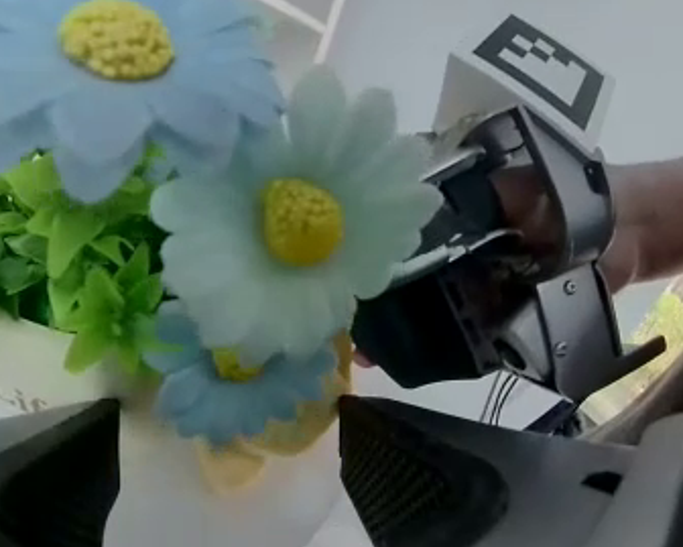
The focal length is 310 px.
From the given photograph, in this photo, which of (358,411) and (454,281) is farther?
(454,281)

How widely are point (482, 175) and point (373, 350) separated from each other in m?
0.09

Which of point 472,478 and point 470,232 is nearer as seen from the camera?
point 472,478

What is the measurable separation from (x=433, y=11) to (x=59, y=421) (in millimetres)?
790

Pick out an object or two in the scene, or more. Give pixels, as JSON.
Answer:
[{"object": "flower pot", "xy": [33, 369]}, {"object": "cloth", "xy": [277, 438]}]

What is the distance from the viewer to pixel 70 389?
0.220ft

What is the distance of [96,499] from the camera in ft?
0.17

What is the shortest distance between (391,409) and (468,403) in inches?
18.79

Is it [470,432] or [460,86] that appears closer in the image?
[470,432]

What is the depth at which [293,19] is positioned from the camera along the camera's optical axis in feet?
1.25

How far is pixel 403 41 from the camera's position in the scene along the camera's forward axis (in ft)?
1.89

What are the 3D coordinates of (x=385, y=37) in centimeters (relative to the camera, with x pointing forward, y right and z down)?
(58.5, 12.7, -49.9)

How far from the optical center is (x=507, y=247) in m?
0.12

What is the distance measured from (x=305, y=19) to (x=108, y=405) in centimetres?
53.9

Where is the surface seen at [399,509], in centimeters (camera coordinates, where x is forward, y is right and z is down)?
(6.8, 1.7, 5.6)

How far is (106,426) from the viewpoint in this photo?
0.196 feet

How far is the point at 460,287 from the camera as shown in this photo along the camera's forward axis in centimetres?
15.5

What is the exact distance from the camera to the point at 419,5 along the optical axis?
0.53m
